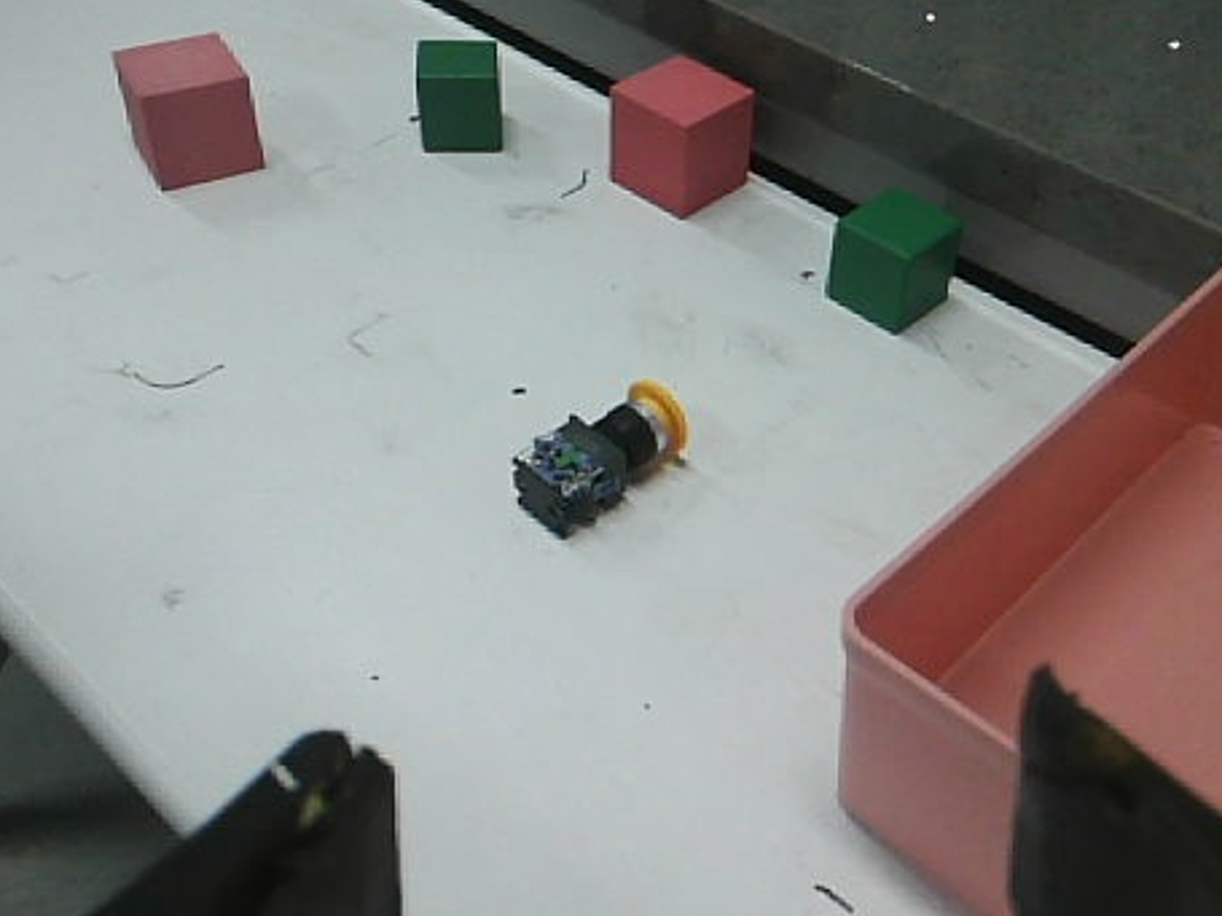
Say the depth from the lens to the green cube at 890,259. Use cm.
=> 67.1 cm
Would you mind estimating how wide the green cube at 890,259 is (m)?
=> 0.066 m
